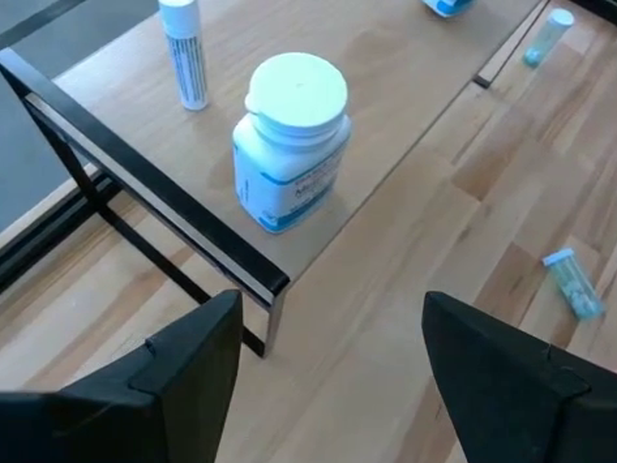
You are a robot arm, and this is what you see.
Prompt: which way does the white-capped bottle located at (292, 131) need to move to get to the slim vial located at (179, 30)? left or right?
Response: left

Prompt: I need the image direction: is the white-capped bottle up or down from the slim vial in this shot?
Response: down

